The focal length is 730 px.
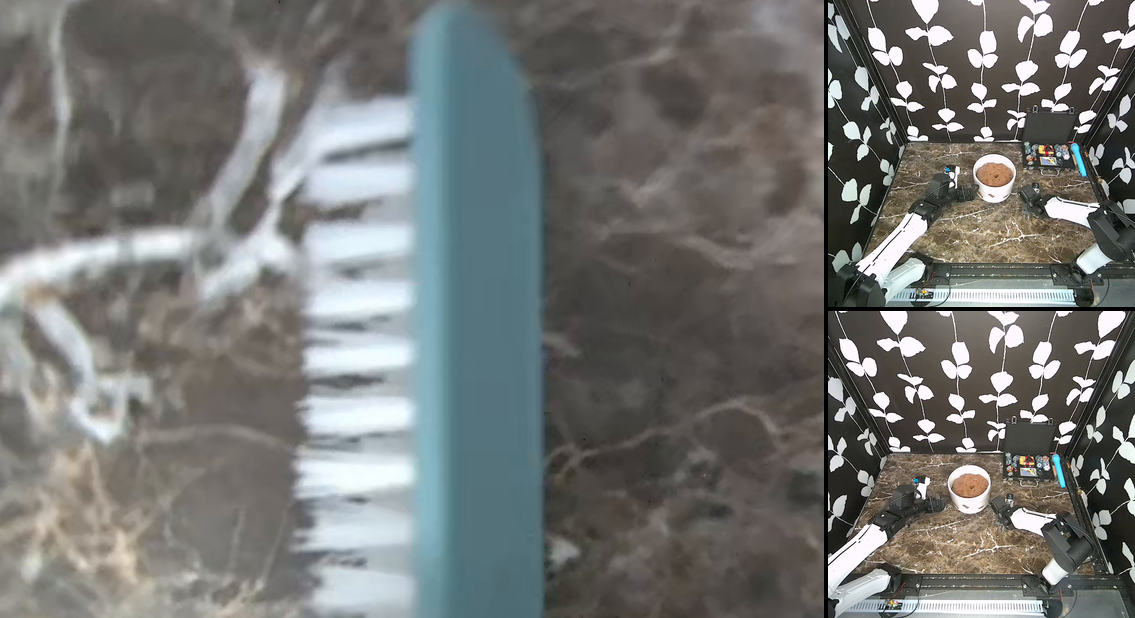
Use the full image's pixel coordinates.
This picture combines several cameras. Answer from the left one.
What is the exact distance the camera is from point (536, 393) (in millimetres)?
98

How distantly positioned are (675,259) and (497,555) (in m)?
0.046

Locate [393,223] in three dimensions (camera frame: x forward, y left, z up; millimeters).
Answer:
(109, 2, 11)

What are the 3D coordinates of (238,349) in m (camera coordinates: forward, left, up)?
(0.111, 0.023, -0.006)

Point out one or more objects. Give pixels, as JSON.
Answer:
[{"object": "brush", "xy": [477, 379]}]

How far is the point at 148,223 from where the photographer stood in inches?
4.60

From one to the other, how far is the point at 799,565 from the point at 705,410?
2.4 cm

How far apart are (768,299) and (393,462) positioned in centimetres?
5.7

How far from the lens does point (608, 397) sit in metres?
0.100

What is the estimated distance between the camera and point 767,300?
9.7cm

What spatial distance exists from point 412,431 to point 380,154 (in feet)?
0.122

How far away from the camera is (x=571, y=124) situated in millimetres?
107

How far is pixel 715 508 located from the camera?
94mm

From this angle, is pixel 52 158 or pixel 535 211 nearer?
pixel 535 211

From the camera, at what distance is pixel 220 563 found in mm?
107

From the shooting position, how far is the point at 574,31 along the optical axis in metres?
0.110
